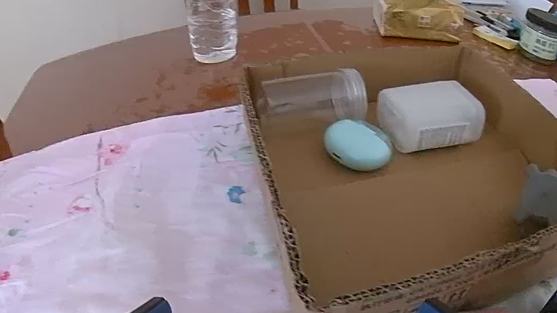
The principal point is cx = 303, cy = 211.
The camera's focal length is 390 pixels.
Give the tissue pack's coordinates in the camera frame, in inches, with axes x right, y down, z forward.
Answer: (7.3, -11.6, 19.9)
